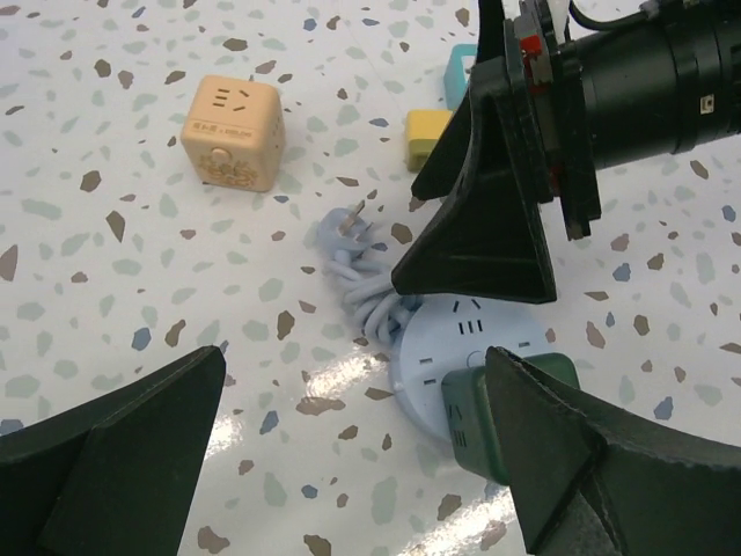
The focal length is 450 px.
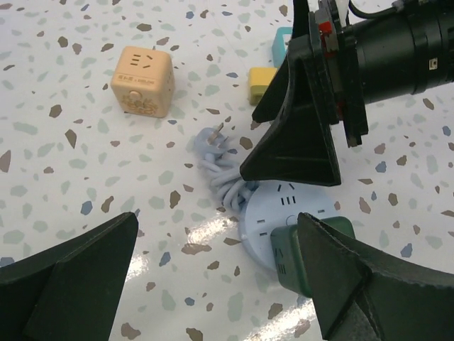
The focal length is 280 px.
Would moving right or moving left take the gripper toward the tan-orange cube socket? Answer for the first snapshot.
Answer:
left
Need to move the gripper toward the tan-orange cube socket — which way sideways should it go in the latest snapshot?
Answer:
left
